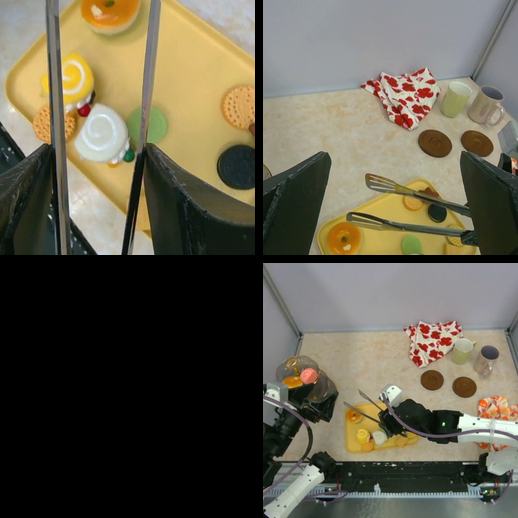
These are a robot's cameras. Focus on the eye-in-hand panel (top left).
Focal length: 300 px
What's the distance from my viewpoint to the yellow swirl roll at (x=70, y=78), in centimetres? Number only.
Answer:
32
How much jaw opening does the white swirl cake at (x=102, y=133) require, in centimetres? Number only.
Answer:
5
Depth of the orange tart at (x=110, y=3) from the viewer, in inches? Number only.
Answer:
13
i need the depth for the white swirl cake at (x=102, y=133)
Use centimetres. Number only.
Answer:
31
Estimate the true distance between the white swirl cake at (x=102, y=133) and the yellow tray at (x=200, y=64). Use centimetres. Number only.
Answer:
14
